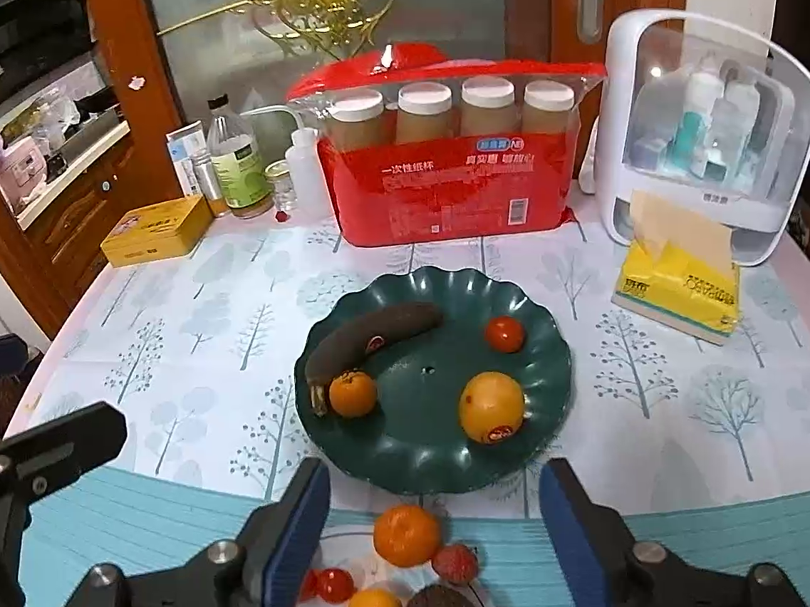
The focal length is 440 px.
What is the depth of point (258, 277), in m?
0.506
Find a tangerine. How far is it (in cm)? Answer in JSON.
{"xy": [406, 535], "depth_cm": 26.9}
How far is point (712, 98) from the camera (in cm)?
38.0
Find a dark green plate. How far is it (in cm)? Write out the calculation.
Pixel: (410, 445)
Edges: (296, 384), (570, 376)
Span in the image = √((570 - 296)² + (384 - 376)²) = 274 px
Actual span ≈ 23.5 cm
Distance from the camera = focal length · actual span / span in the image = 440 · 23.5 / 274 = 37.7 cm
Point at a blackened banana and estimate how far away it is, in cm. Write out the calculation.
Pixel: (343, 348)
Edges: (309, 388), (419, 302)
Span in the image = √((419 - 309)² + (388 - 302)²) = 140 px
Actual span ≈ 12.9 cm
Distance from the camera = focal length · actual span / span in the image = 440 · 12.9 / 140 = 40.5 cm
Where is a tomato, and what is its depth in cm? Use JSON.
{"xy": [505, 335], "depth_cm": 38.1}
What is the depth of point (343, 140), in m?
0.392
